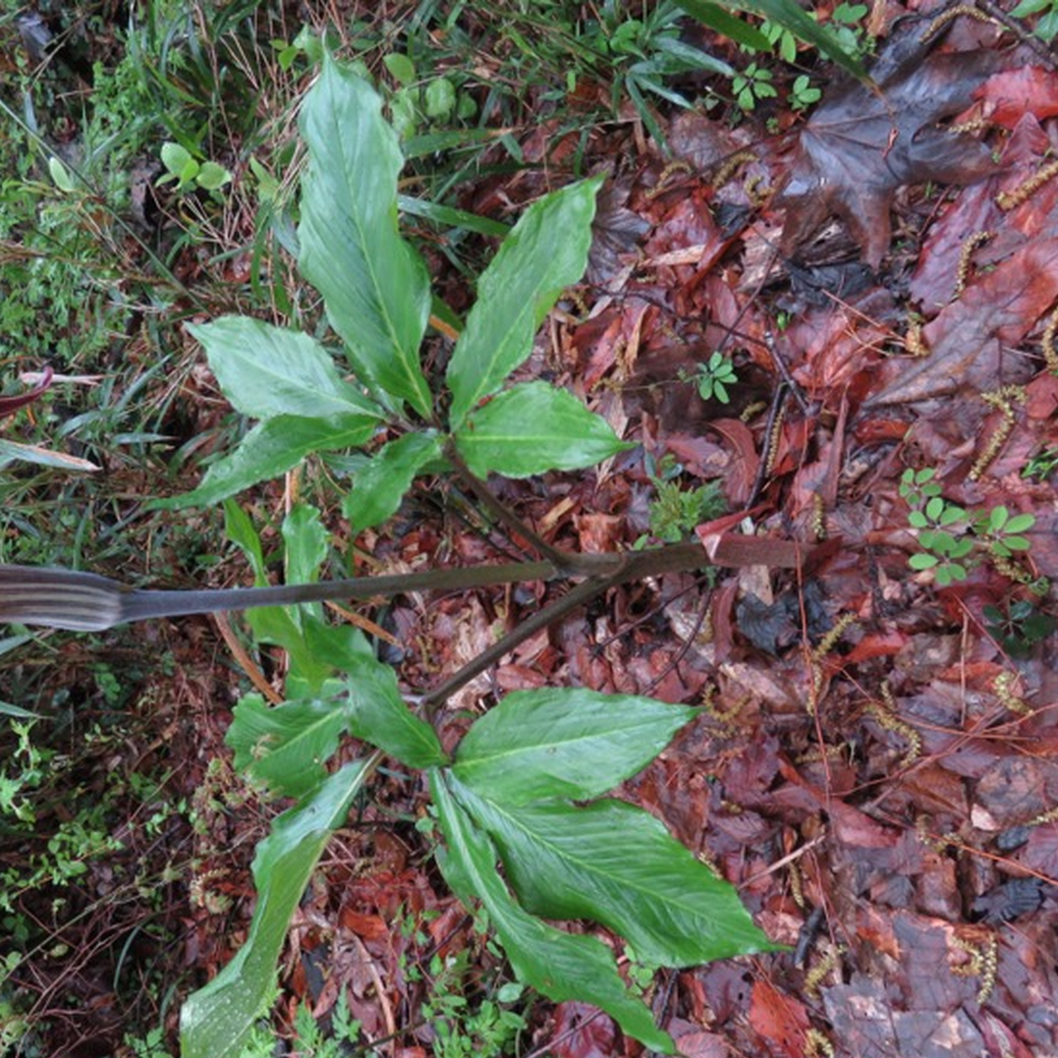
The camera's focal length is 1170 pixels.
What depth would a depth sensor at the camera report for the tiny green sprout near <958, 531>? 18.7 inches
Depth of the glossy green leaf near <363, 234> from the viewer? 14.8 inches
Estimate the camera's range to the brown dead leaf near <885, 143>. 19.4 inches
